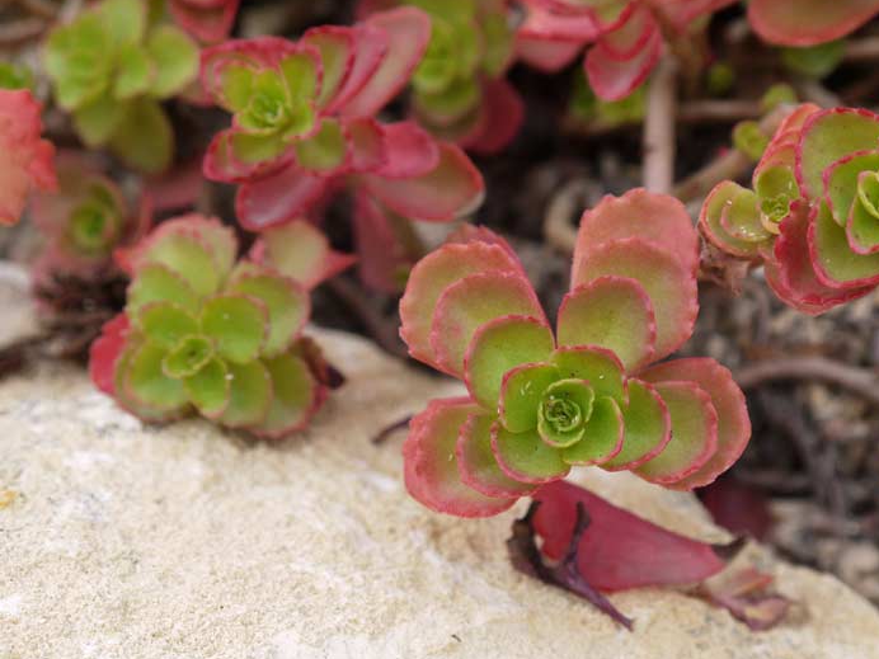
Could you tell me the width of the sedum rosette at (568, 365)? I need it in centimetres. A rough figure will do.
3
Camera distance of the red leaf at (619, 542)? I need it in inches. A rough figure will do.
8
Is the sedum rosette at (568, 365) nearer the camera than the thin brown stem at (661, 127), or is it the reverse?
sedum rosette
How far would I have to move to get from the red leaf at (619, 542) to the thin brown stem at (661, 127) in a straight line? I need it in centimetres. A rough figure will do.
8
